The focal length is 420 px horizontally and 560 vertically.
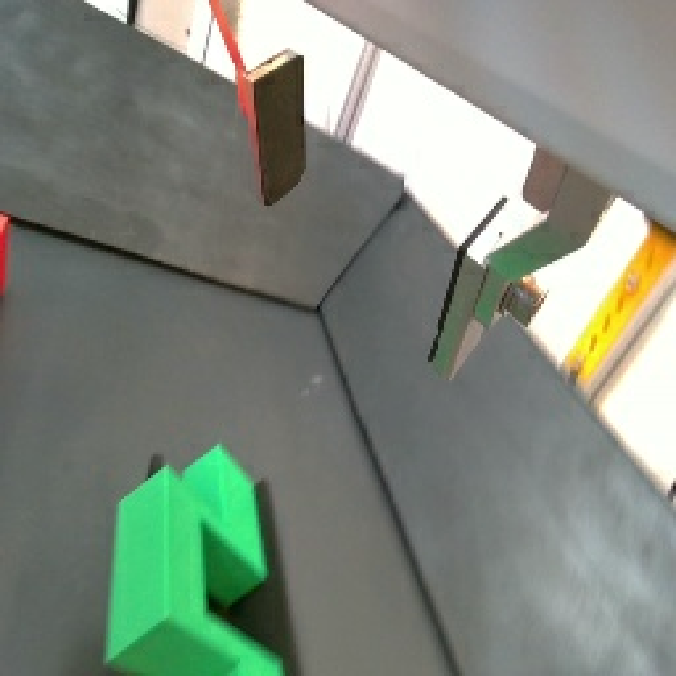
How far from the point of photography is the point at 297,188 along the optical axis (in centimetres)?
58.7

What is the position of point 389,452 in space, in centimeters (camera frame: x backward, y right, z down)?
(-43.9, 6.3, 8.9)

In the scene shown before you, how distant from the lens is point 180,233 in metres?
0.507

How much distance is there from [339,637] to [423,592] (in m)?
0.098

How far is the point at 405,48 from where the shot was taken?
0.074 meters

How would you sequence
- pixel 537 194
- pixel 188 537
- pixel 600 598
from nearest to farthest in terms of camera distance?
pixel 537 194, pixel 188 537, pixel 600 598

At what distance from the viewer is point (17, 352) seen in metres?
0.331

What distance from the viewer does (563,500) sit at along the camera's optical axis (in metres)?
0.355

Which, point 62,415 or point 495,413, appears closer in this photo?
point 62,415

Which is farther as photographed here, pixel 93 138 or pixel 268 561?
pixel 93 138

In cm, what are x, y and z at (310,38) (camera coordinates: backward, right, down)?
(-101.5, -4.9, -56.1)

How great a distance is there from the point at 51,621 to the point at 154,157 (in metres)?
0.392

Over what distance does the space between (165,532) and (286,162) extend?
0.442 ft

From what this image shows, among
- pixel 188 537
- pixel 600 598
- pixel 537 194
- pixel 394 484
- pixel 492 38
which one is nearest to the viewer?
pixel 492 38

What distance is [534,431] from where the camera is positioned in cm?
39.6

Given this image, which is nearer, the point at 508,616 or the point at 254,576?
the point at 254,576

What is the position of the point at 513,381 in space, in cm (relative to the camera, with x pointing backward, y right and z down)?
(-43.2, 19.2, 3.2)

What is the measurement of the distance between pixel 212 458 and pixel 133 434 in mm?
95

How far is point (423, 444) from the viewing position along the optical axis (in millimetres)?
430

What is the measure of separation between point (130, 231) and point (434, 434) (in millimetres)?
384

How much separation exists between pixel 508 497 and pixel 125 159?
0.492 metres

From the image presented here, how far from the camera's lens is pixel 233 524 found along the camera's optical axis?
257 millimetres

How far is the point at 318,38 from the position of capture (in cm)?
102.0
